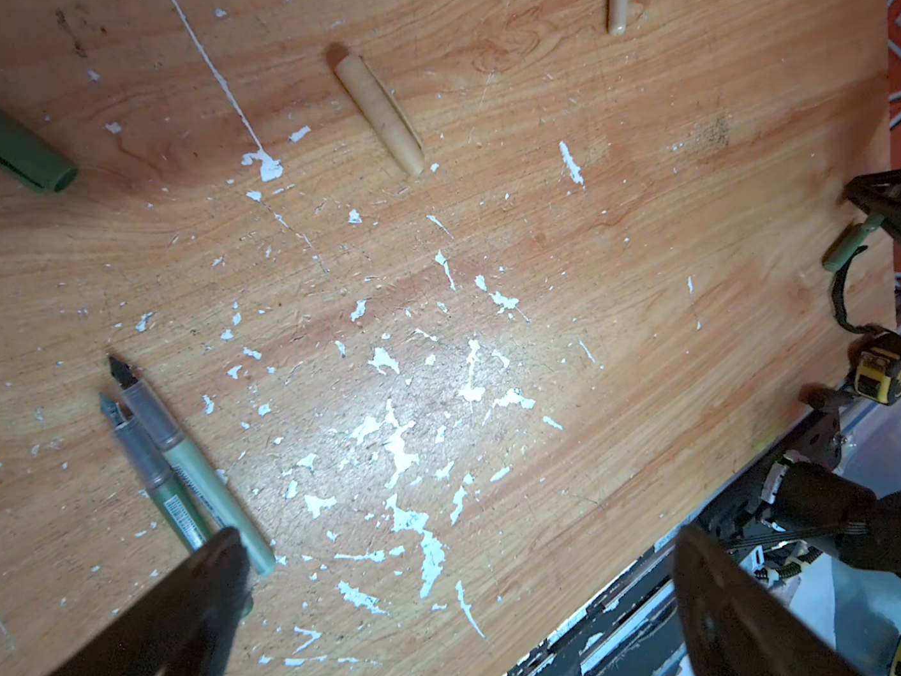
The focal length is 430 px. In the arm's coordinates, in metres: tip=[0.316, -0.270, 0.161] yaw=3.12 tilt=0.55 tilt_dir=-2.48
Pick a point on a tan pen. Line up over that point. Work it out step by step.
Tan pen: at (617, 0)
Where the gripper would land: (333, 375)
Gap right in the image: about 0.173 m
Gap up in the image: about 0.198 m
Image right, in the arm's axes = (cos(yaw), sin(yaw)) = (cos(3.12), sin(3.12)) = (-1.000, 0.022)
Image up, in the arm's axes = (-sin(yaw), cos(yaw)) = (-0.022, -1.000)
Move = gap right * image right + gap up * image up = 0.173 * (-1.000, 0.022) + 0.198 * (-0.022, -1.000) = (-0.177, -0.194) m
Target = tip + move = (0.316, -0.270) + (-0.177, -0.194) = (0.139, -0.464) m
Distance to move = sqrt((-0.177)^2 + (-0.194)^2) = 0.263 m
Lined up before the move (within 0.02 m)? 0.263 >= 0.02, so no
